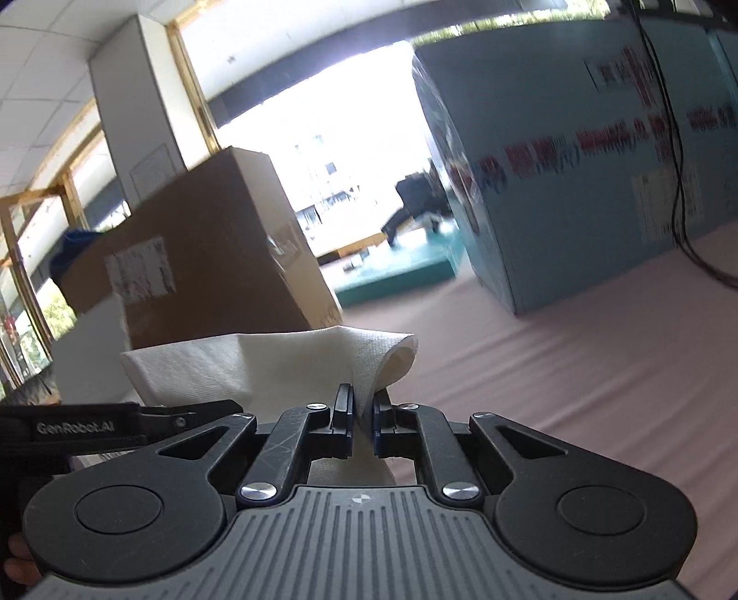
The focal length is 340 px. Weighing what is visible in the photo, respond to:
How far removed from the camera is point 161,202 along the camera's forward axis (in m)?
0.38

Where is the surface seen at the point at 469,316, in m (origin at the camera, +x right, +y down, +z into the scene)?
(0.123, 0.008, 0.370)

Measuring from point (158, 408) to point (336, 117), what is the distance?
3.73 meters

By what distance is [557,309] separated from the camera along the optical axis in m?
0.30

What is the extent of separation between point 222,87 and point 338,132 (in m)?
1.44

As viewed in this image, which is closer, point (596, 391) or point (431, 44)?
point (596, 391)

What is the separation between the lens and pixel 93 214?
3.11 meters

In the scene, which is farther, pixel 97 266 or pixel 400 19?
pixel 400 19

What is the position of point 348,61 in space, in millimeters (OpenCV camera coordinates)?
(-104, -2618, 2965)

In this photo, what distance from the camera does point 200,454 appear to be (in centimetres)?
7.4

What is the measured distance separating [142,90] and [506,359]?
222.1 centimetres

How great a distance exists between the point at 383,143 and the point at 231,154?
336.5cm

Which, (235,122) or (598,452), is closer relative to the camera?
(598,452)

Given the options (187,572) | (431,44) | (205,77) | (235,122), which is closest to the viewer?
(187,572)

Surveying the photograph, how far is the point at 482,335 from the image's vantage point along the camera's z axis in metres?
0.32

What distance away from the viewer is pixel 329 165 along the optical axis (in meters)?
3.43

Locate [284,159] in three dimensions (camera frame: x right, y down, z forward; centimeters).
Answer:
(-80.1, -162.0, 342.9)

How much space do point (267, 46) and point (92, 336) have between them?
3580 mm

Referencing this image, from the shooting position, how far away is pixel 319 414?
94 millimetres

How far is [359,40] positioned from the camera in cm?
283.2

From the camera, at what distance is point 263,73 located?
117.88 inches

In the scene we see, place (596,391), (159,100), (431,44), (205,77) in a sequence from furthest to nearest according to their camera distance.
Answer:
1. (205,77)
2. (159,100)
3. (431,44)
4. (596,391)

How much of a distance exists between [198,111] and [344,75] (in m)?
1.94
